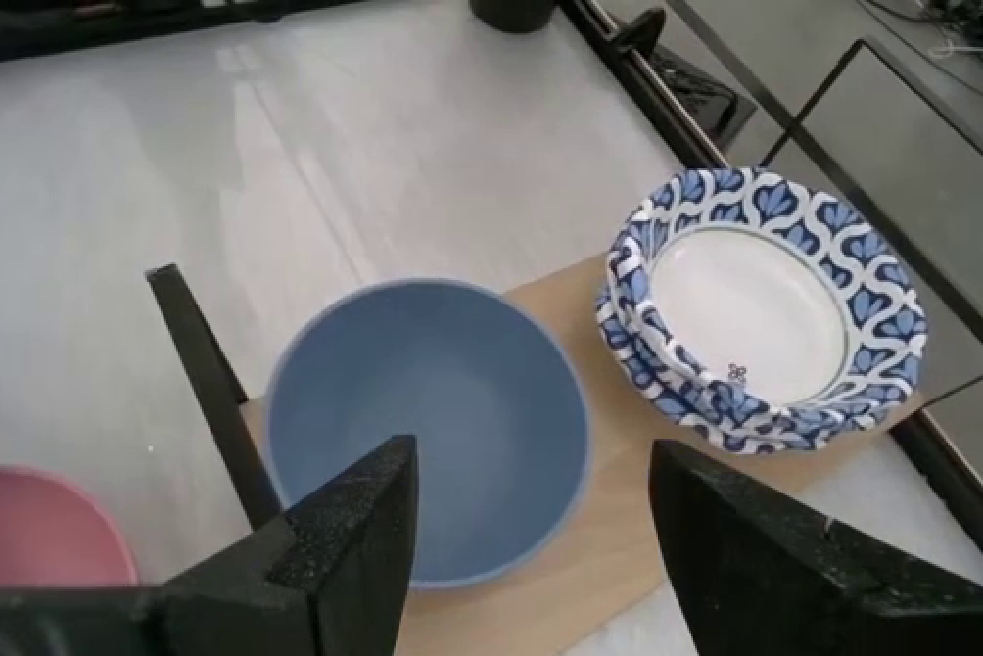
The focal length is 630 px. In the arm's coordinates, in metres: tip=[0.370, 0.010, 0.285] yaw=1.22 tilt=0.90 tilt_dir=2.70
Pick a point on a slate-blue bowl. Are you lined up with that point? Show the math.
Slate-blue bowl: pixel (427, 421)
Spot straight below the gripper: (445, 633)
Gap right in the image ≈ -0.015 m
Gap up in the image ≈ 0.094 m
Image right, in the arm's axes = (cos(yaw), sin(yaw)) = (cos(1.22), sin(1.22)) = (0.344, 0.939)
Image up, in the arm's axes = (-sin(yaw), cos(yaw)) = (-0.939, 0.344)
Move = gap right · image right + gap up · image up = -0.015 · (0.344, 0.939) + 0.094 · (-0.939, 0.344) = (-0.093, 0.018) m
New position = tip + move = (0.370, 0.010) + (-0.093, 0.018) = (0.277, 0.028) m
Length of the move = √((-0.093)² + 0.018²) = 0.095 m
Lined up (within 0.02 m)? 0.095 ≥ 0.02, so no
